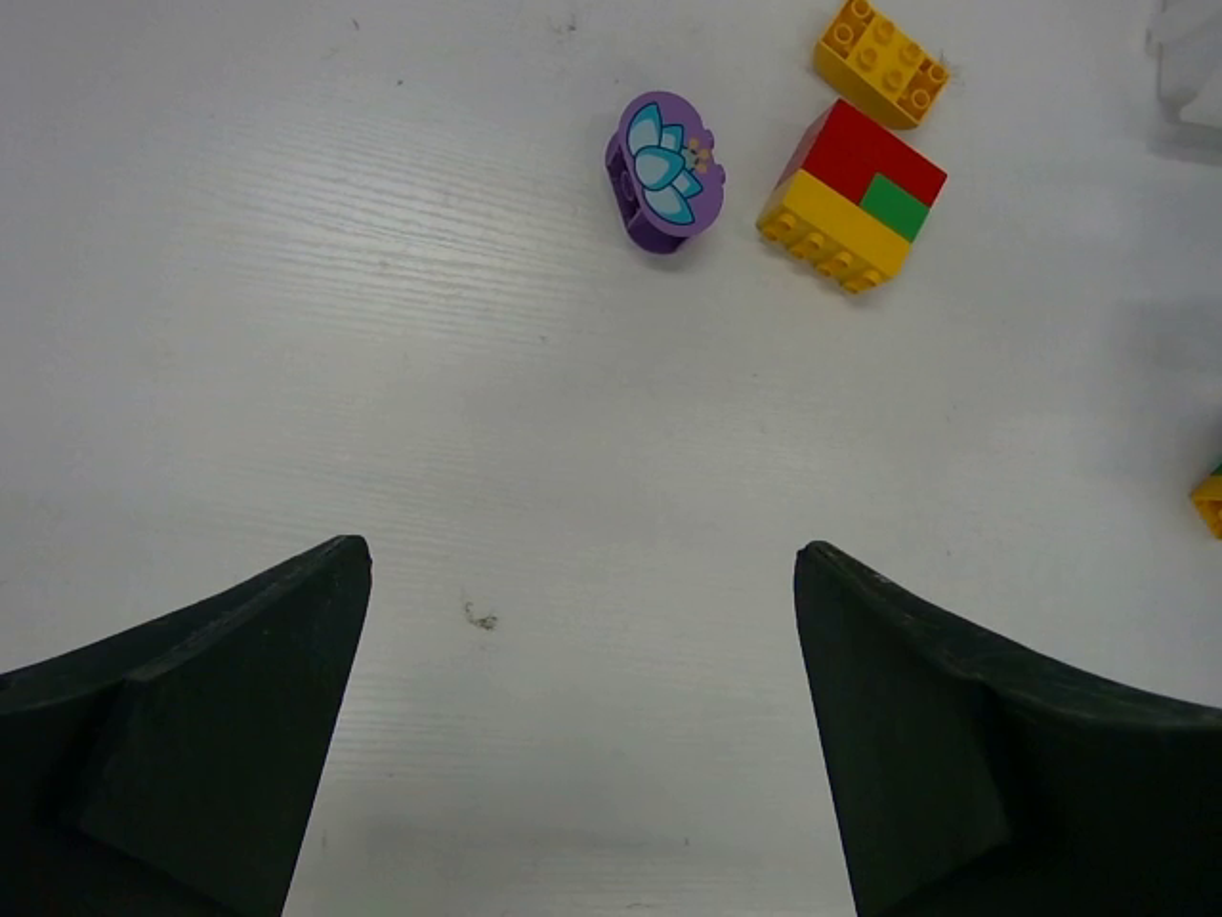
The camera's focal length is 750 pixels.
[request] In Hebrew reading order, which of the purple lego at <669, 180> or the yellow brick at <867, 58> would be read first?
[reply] the yellow brick
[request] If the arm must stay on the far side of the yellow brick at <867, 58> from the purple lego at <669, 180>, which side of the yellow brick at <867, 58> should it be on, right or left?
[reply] right
